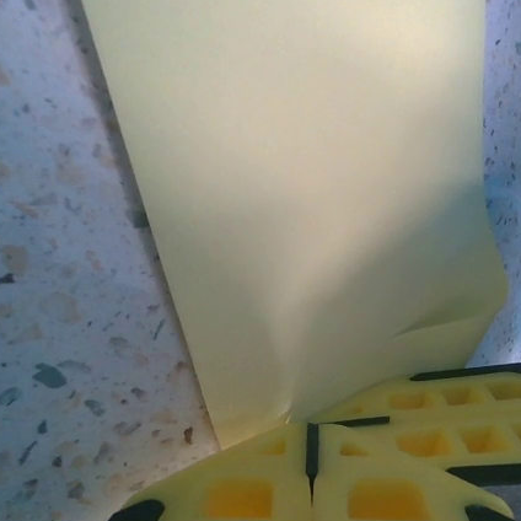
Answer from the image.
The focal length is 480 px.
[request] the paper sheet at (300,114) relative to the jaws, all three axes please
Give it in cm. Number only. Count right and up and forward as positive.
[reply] -0.3, +5.9, +2.4
